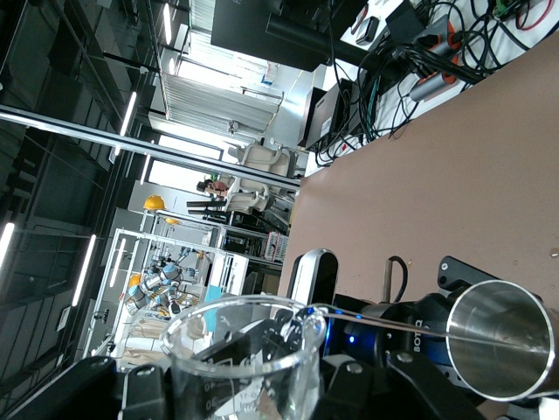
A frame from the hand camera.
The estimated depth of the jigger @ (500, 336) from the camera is 165 mm.
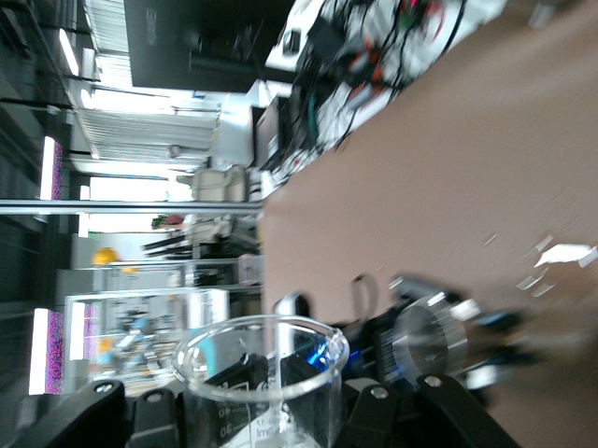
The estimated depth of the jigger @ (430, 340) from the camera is 254 mm.
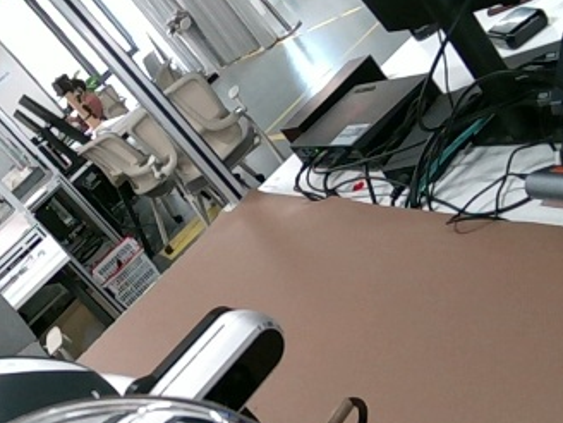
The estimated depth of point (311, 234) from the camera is 1043 mm.
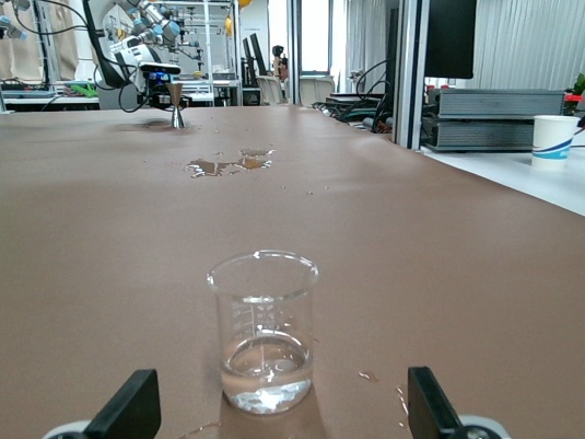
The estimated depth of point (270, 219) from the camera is 446 mm.
